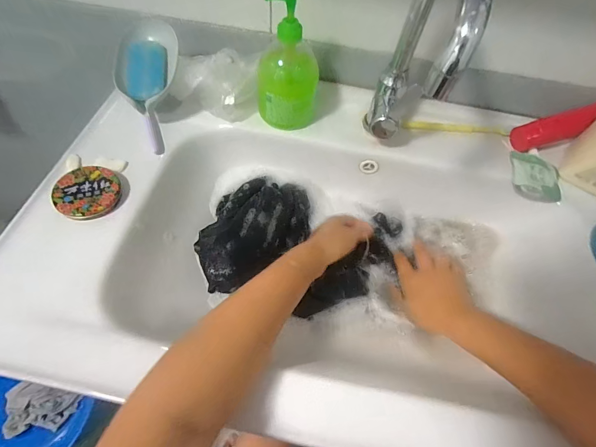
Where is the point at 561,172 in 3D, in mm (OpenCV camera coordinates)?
(371, -72, 464)

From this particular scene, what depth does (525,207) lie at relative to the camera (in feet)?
1.57

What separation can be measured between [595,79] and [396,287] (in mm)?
374

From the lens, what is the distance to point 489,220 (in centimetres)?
51.0

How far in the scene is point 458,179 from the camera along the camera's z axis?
0.50 metres

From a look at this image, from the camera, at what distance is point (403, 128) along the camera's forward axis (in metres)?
0.50

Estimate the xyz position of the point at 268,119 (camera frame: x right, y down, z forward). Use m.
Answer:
(-0.042, -0.148, 0.470)

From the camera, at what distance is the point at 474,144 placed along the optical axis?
19.63 inches

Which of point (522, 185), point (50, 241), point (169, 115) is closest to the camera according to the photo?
point (50, 241)

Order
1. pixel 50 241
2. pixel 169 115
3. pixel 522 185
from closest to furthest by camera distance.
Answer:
pixel 50 241, pixel 522 185, pixel 169 115

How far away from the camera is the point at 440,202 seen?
1.710 ft

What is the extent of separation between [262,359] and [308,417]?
0.227ft

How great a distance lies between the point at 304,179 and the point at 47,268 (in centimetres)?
34.9

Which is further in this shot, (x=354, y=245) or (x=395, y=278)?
(x=395, y=278)

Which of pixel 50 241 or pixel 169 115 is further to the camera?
pixel 169 115

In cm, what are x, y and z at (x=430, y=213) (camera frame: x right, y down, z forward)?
(21.4, -1.6, 53.0)

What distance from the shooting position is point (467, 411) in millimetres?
299

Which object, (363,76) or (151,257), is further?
(363,76)

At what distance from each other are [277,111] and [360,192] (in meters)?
0.18

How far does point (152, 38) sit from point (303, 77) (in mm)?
205

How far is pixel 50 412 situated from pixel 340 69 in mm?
872

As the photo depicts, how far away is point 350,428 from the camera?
29.3 centimetres

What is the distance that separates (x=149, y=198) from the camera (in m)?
0.41
